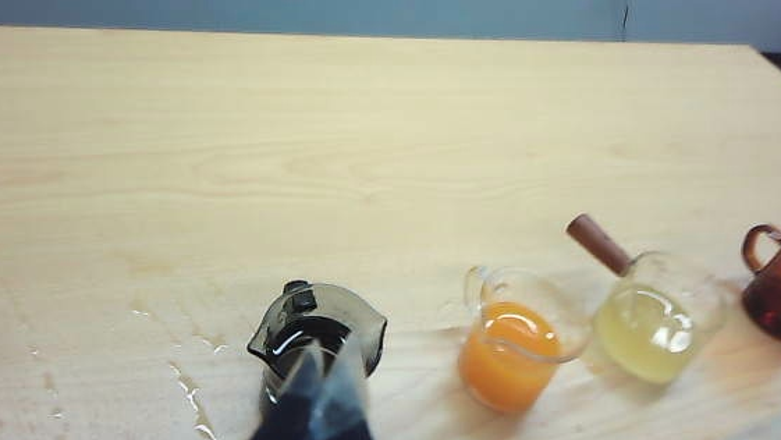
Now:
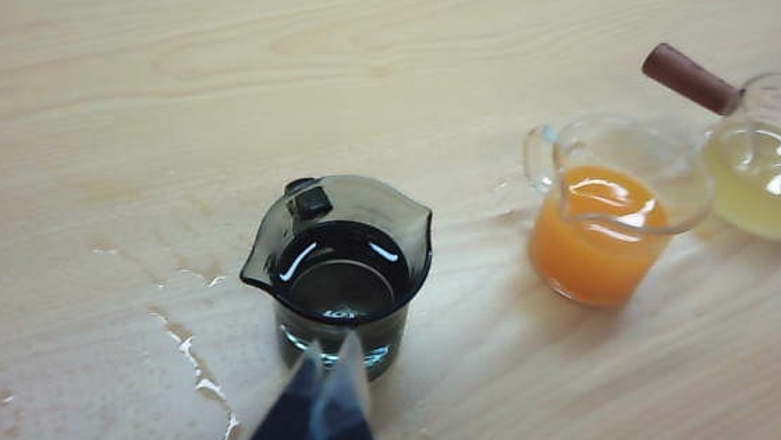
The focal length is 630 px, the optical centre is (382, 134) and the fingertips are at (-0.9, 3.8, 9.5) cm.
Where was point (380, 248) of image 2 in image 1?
[346, 342]
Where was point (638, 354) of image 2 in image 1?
out of view
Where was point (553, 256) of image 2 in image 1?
[474, 368]
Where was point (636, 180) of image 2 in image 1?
[543, 318]
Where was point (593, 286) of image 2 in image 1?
[500, 395]
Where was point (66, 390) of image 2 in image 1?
[101, 414]
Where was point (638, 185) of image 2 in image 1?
[543, 323]
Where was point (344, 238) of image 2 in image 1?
[322, 331]
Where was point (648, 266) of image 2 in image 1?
[542, 386]
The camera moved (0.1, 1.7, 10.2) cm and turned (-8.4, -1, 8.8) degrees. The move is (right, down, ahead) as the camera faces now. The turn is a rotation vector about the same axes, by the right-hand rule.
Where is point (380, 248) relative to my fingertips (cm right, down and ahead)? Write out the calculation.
In image 1: (346, 342)
Lens distortion: small
With the camera's turn undone = (346, 342) rotated by (8.4, 1, -8.8) degrees = (382, 246)
Disparity in x = 382 − 380 = 2 px, too small to triangulate
Depth ≈ 23.7 cm
Right of the camera = (x − centre x) × depth ÷ focal length = (380 − 382) × 23.7 ÷ 630 = -0.1 cm
Down from the camera = (y − centre y) × depth ÷ focal length = (248 − 134) × 23.7 ÷ 630 = 4.3 cm
Offset = (right, down, depth) − fingertips = (-0.1, 4.3, 23.7) − (-0.9, 3.8, 9.5) = (0.8, 0.5, 14.2) cm
Is that point where the fingertips would close? no
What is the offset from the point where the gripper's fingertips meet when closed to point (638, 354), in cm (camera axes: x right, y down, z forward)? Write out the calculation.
In image 1: out of view, so can't triangulate
Depth ≈ 25.7 cm
Right of the camera = (x − centre x) × depth ÷ focal length = (638 − 382) × 25.7 ÷ 630 = 10.4 cm
Down from the camera = (y − centre y) × depth ÷ focal length = (354 − 134) × 25.7 ÷ 630 = 9.0 cm
Offset = (right, down, depth) − fingertips = (10.4, 9.0, 25.7) − (-0.9, 3.8, 9.5) = (11.3, 5.2, 16.2) cm
Is that point where the fingertips would close? no
